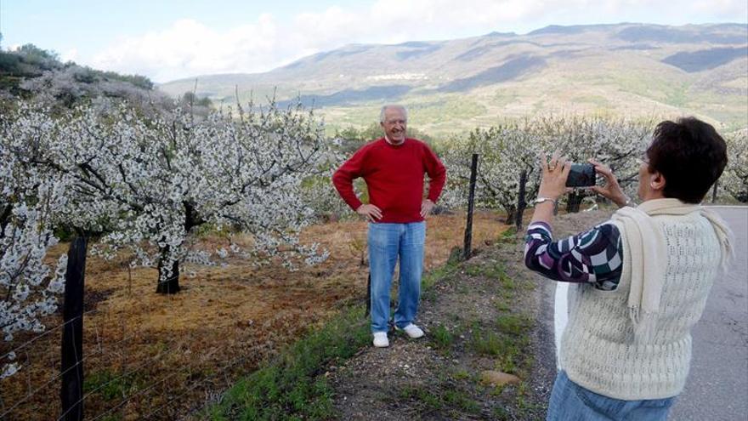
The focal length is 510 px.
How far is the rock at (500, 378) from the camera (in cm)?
465.2
